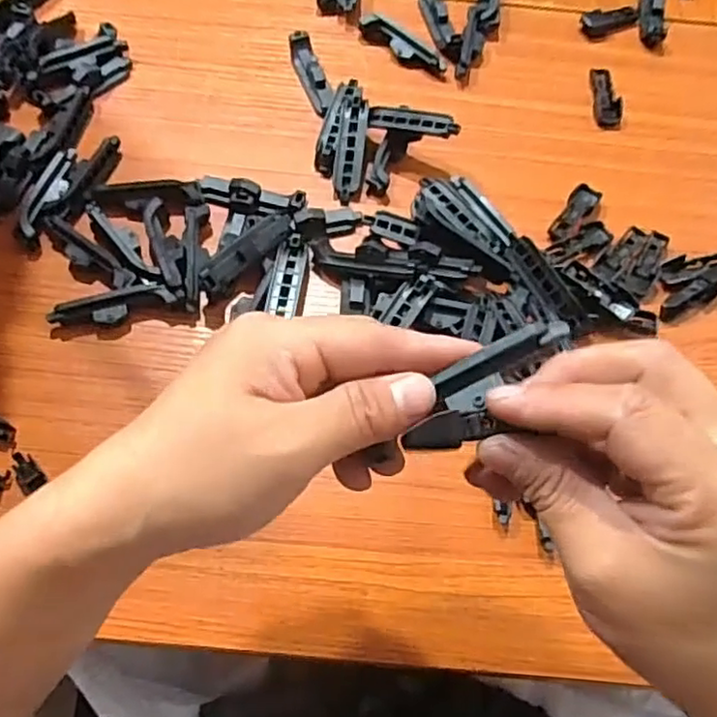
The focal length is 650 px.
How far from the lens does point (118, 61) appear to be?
0.483m

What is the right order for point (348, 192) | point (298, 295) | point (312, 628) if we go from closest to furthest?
point (312, 628), point (298, 295), point (348, 192)

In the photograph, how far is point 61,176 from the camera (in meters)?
0.426

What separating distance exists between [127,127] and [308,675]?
0.396 meters

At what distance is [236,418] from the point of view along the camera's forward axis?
181 millimetres

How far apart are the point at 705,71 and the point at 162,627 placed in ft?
1.822

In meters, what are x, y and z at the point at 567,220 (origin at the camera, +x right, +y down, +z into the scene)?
(0.140, -0.092, 0.446)

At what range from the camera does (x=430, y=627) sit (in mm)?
323

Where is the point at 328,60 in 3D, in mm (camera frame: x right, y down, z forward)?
(-24, -225, 509)

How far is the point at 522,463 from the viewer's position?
0.198 meters

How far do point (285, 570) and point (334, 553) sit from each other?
2.7 centimetres

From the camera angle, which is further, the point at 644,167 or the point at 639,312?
the point at 644,167

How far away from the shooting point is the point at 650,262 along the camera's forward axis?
0.434 metres

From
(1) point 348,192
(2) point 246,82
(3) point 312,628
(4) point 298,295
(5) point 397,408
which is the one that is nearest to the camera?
(5) point 397,408

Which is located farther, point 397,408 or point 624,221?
point 624,221

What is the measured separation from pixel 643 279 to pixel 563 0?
0.902 feet

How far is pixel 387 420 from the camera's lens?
196 millimetres

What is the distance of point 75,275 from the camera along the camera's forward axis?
0.402 meters

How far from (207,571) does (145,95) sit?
34.8 cm

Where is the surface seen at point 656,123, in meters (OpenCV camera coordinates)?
(0.222, -0.174, 0.503)

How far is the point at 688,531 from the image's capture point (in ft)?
0.558

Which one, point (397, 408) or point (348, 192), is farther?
point (348, 192)

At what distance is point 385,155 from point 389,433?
0.298 metres
